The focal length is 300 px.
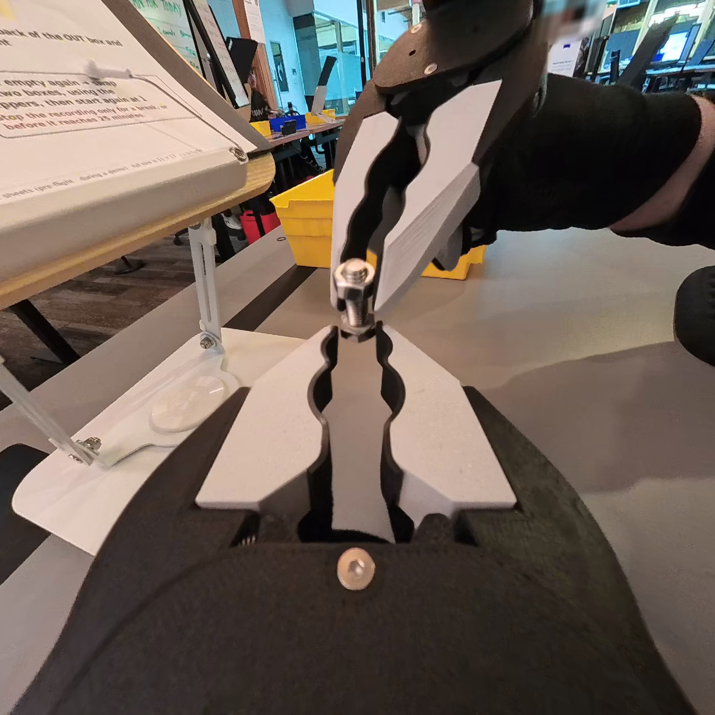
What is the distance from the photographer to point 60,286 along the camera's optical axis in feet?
8.036

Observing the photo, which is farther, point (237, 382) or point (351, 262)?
point (237, 382)

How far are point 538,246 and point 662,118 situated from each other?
306 millimetres

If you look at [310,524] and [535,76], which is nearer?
[535,76]

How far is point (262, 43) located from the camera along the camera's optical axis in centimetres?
348.4

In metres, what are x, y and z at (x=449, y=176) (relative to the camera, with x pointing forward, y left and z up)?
(0.113, -0.034, 0.067)

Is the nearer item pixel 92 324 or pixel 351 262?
pixel 351 262

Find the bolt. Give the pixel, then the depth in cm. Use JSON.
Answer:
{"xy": [354, 314], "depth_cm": 12.7}

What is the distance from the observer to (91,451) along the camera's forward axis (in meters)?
0.222

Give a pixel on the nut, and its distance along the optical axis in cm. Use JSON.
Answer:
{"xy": [352, 279], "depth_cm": 11.7}

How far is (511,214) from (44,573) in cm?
37.3

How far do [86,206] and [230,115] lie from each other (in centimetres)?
17.5

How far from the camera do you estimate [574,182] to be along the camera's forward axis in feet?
0.605

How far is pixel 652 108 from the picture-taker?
0.555ft

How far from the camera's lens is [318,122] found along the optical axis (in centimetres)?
307.9

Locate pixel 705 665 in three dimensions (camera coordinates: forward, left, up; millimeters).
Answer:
(128, -148, -132)

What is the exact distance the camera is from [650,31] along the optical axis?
1703 millimetres

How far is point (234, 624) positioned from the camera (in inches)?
1.71

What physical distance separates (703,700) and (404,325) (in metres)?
0.293
